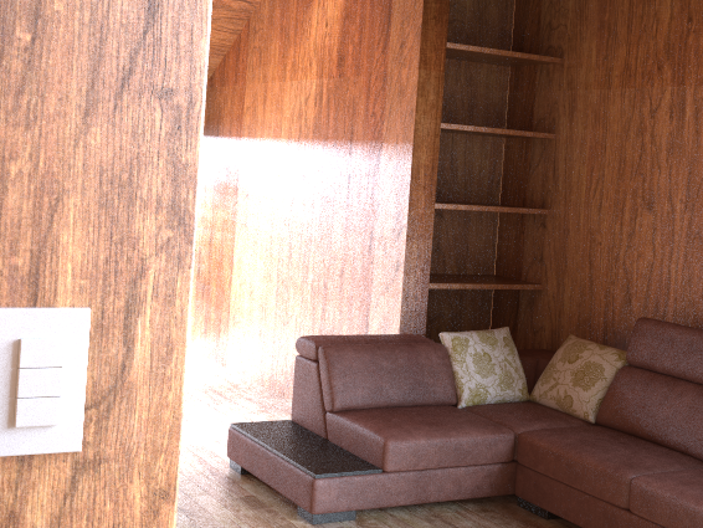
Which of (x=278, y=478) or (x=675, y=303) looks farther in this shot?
(x=675, y=303)

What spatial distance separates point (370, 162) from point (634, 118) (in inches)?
50.0

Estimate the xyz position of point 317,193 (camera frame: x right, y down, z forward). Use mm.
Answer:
(-183, -380, 5887)

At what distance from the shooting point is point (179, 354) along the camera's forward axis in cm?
101

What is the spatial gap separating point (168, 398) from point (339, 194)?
4685 millimetres

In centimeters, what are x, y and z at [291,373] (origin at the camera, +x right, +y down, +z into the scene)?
(-33, 60, 611)

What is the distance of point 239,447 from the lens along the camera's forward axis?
15.1 ft

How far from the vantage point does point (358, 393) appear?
4582mm

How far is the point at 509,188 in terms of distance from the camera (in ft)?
19.0

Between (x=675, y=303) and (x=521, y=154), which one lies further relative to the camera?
(x=521, y=154)

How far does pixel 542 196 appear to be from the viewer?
5.57 m

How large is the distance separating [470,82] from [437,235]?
2.67 ft

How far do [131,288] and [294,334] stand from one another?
5.11m

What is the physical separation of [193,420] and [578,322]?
194cm

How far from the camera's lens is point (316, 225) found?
5.89m

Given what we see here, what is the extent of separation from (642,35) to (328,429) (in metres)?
2.26

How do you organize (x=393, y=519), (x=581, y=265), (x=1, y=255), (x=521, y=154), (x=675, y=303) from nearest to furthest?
(x=1, y=255) → (x=393, y=519) → (x=675, y=303) → (x=581, y=265) → (x=521, y=154)

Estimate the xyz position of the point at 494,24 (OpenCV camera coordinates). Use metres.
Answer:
(0.76, -1.26, 5.73)

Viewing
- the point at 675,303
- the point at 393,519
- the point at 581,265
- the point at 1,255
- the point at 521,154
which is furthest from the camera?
the point at 521,154

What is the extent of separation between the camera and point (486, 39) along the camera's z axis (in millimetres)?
5716

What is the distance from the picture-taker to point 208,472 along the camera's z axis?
4.62 meters

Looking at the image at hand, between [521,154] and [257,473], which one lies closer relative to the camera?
[257,473]

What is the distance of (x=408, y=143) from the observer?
511cm
